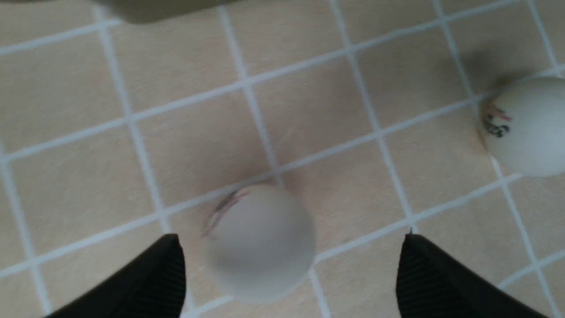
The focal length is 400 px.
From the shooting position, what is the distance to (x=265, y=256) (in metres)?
0.123

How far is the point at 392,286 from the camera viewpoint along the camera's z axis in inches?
6.52

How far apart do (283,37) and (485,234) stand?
0.123 m

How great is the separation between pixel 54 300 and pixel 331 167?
0.116 m

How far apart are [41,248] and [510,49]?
0.217m

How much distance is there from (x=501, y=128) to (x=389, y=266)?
71 millimetres

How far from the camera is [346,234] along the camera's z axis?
0.165m

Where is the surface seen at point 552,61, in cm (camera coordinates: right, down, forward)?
(12.9, -5.0, 19.2)

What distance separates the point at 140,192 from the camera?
154 mm

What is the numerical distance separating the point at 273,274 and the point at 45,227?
8.8 centimetres

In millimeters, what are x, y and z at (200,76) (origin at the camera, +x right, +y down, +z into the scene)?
(-34, -36, 163)

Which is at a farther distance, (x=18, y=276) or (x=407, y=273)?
(x=18, y=276)

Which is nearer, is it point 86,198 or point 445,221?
point 86,198

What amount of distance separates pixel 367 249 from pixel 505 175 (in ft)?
0.240

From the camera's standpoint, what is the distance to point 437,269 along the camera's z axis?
0.313 feet

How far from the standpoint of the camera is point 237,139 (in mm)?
163

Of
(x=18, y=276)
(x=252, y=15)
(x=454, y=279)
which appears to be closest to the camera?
(x=454, y=279)

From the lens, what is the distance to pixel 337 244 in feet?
0.539

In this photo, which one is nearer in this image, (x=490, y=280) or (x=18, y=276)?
(x=18, y=276)

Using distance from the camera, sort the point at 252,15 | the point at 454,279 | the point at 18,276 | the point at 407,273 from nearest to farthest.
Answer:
the point at 454,279 → the point at 407,273 → the point at 18,276 → the point at 252,15

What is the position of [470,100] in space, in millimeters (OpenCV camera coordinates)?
(85, -29, 182)

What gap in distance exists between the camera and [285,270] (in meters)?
0.125

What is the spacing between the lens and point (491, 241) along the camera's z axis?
6.89 inches
